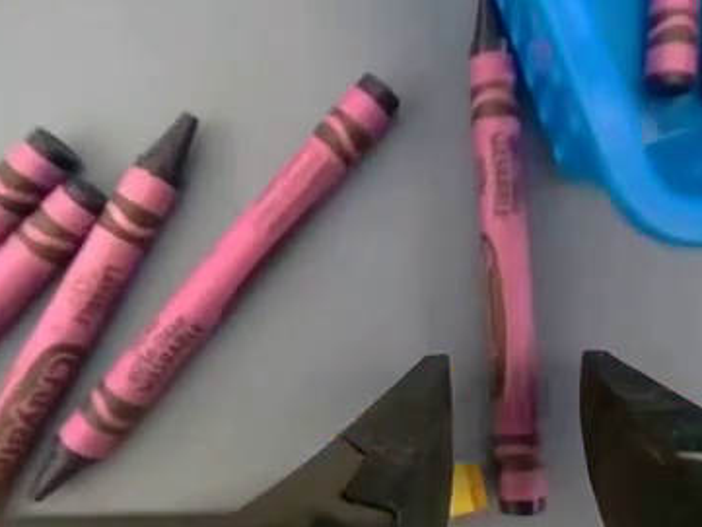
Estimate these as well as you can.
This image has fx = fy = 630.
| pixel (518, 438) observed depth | 10.4 cm |
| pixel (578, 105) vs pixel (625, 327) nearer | pixel (578, 105) |
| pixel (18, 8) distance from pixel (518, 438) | 11.9 cm |
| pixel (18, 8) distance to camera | 12.7 cm |
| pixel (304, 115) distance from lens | 12.0 cm |
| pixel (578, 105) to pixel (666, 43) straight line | 5.8 cm |
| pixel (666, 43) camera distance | 10.3 cm |
